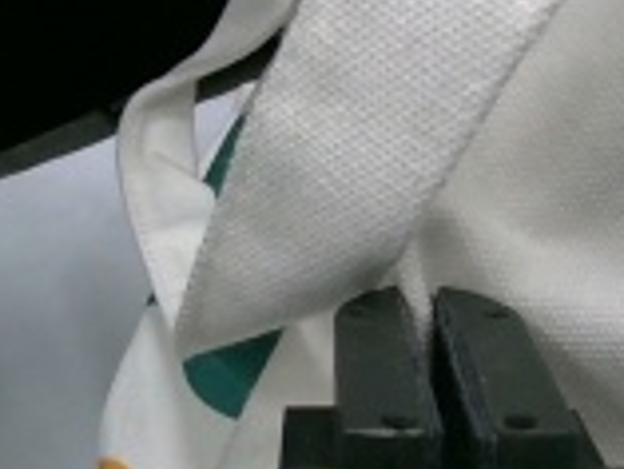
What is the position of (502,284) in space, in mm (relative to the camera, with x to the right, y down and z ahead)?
(29, 8, 130)

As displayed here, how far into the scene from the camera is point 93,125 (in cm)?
144.5

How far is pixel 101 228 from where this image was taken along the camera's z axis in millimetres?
383

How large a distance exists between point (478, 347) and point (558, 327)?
3.2 cm

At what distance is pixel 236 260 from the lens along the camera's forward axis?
11.9 cm

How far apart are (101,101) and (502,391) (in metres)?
1.43

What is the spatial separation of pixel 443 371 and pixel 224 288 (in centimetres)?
3.9

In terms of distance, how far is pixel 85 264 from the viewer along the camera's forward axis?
367 millimetres

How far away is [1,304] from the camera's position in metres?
0.35

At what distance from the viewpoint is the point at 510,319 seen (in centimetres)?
9.9

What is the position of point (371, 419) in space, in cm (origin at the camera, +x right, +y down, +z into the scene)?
(0.6, 1.7, 7.8)

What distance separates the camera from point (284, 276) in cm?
11.6

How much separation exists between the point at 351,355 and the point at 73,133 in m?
1.41

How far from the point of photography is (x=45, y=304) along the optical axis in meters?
0.35

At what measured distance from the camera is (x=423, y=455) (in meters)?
0.08

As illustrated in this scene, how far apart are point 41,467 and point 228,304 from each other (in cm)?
19.8

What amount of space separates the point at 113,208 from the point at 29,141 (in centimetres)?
111.6

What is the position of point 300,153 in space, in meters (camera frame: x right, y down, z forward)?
(-0.001, -0.010, 0.106)

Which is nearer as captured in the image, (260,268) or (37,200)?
(260,268)
